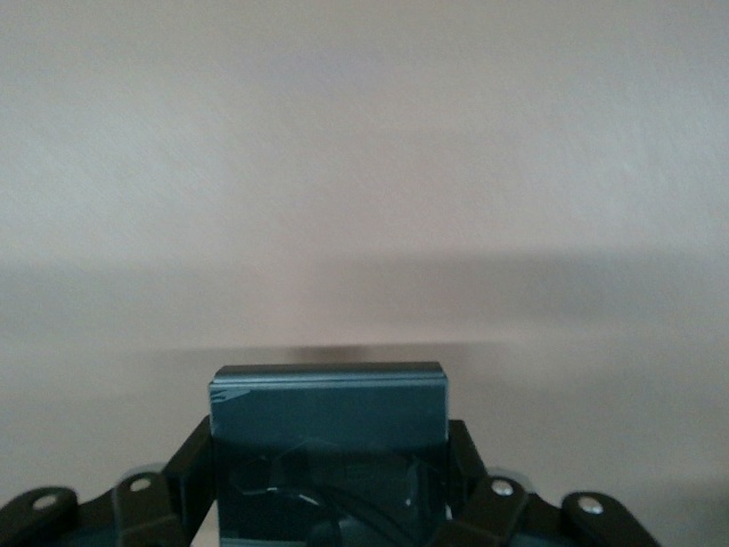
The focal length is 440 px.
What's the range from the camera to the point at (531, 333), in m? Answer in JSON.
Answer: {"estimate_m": 0.195}
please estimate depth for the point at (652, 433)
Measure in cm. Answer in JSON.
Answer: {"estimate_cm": 20.1}
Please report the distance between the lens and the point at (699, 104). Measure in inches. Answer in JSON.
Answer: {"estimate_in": 7.3}
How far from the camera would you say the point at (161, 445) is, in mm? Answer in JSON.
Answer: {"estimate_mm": 199}
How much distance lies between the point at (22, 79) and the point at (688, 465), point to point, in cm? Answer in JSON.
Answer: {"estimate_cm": 33.9}
